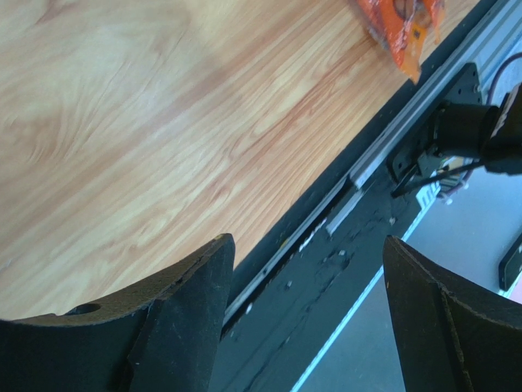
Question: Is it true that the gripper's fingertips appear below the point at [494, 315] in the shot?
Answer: No.

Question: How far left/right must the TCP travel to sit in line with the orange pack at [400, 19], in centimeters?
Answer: 7.7 centimeters to the right or so.

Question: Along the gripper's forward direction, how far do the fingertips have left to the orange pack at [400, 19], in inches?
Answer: Roughly 9.1 inches.

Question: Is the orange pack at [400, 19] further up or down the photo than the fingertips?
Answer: The orange pack at [400, 19] is further up in the photo.

